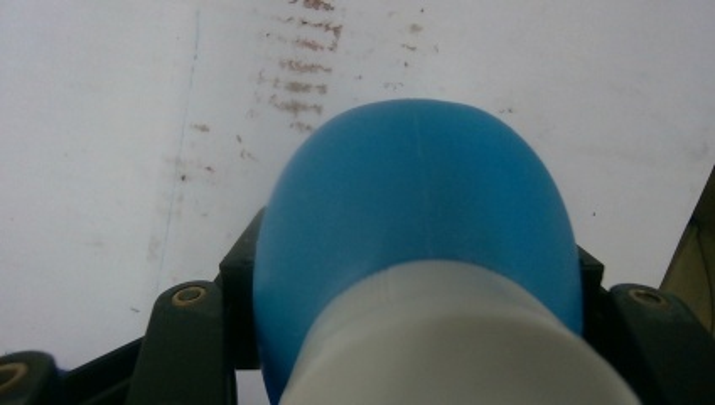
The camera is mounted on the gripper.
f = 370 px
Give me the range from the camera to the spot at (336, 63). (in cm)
20.4 centimetres

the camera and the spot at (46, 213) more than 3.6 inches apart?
yes

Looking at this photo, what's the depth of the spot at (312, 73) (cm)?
20.5 centimetres

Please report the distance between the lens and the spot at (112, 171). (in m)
0.218 metres

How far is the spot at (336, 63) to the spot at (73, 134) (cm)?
16.2 centimetres

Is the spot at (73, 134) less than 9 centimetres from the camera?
no

